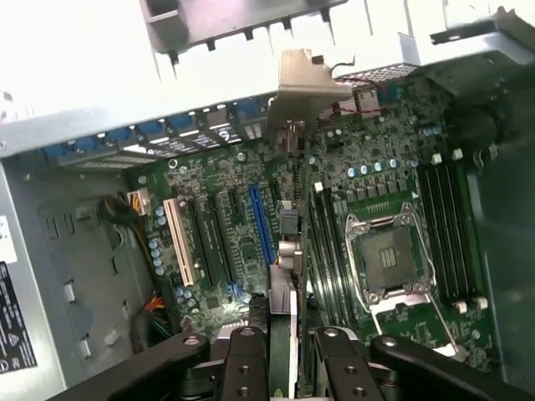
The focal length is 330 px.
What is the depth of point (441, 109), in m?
0.32
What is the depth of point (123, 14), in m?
0.33
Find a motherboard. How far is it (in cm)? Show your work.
Position in the image: (393, 263)
Edge pixels: (159, 277), (471, 220)
Span in pixels = sqrt((471 - 159)**2 + (277 - 220)**2) = 317 px
True span ~ 31.7 cm
Depth = focal length * true span / span in pixels = 330 * 31.7 / 317 = 33.0 cm
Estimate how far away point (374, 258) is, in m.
0.33
